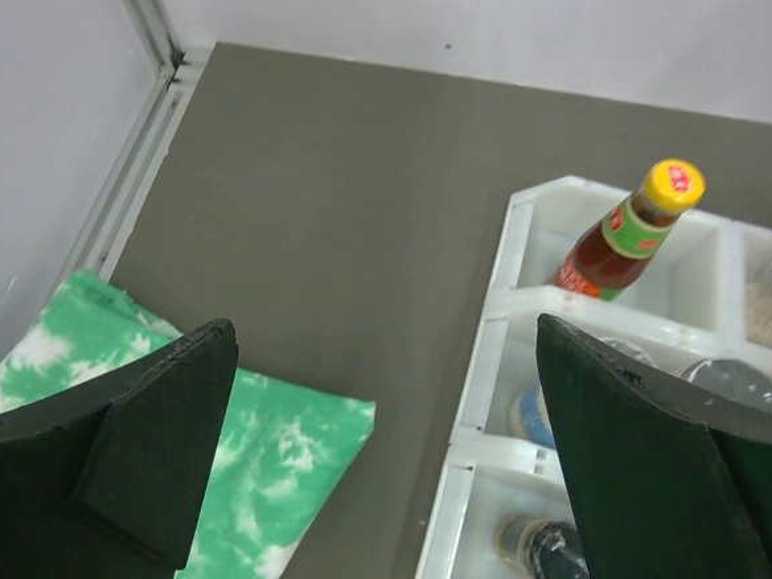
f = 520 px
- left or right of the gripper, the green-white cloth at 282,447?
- That's left.
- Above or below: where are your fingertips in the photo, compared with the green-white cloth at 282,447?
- In the photo, the fingertips are above the green-white cloth at 282,447.
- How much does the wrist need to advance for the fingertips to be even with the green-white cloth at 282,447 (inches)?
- Something like 2.2 in.
